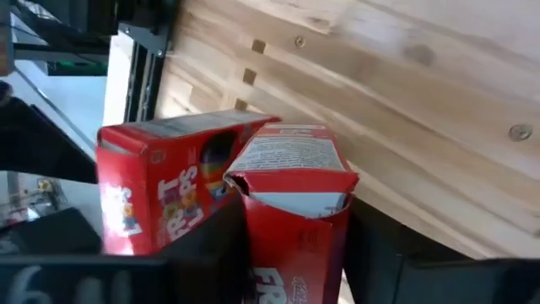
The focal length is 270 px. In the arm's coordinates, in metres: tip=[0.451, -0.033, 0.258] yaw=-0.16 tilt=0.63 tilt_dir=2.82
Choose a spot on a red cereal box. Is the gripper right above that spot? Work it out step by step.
Red cereal box: at (291, 212)
Spot straight below the gripper: (414, 124)
Error right in the picture ≈ 0.017 m, after correcting for the viewing angle (in raw pixels, the point is left of the landing spot)
Error up in the picture ≈ 0.013 m, after correcting for the viewing angle (in raw pixels, the point is below the landing spot)
Picture right, in the arm's axes = (cos(yaw), sin(yaw)) = (cos(-0.16), sin(-0.16)) = (0.987, -0.159)
Picture up, in the arm's axes = (-sin(yaw), cos(yaw)) = (0.159, 0.987)
Move = error right × picture right + error up × picture up = 0.017 × (0.987, -0.159) + 0.013 × (0.159, 0.987) = (0.019, 0.010) m
New position = tip + move = (0.451, -0.033) + (0.019, 0.010) = (0.470, -0.023) m
Distance to move = √(0.019² + 0.010²) = 0.021 m
Lined up (within 0.02 m)? 0.021 ≥ 0.02, so no
